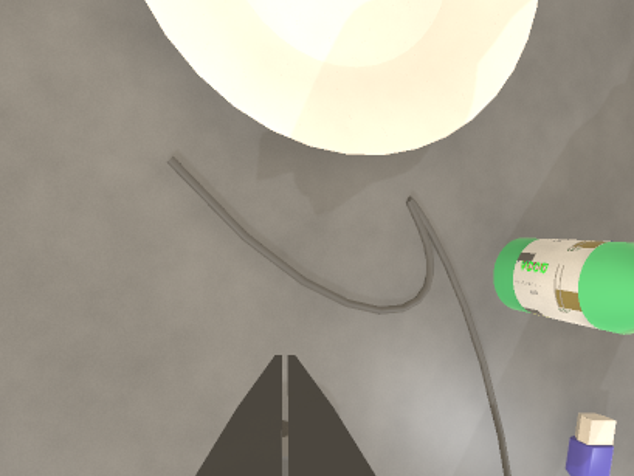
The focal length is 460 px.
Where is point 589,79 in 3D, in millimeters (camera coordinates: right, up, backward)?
(172, 100, -299)

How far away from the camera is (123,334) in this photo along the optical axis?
19.8 cm

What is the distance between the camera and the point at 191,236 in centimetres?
20.8

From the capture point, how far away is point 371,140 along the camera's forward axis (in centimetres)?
21.9

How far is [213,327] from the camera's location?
0.213 m

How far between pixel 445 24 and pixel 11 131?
0.709ft

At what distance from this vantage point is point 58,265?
18.7cm

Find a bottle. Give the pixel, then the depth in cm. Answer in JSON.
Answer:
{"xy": [596, 284], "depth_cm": 21.7}

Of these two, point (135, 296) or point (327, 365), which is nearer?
point (135, 296)

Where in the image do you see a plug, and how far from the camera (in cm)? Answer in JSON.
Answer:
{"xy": [591, 450], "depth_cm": 29.0}

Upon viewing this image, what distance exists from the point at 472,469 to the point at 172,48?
0.281 metres

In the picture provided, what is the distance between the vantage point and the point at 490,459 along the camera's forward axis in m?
0.280

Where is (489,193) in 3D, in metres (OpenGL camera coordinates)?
(0.100, 0.026, -0.272)

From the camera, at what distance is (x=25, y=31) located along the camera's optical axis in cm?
18.0

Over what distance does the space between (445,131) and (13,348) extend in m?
0.220

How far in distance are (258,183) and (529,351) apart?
0.199 meters

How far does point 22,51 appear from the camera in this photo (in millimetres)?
180
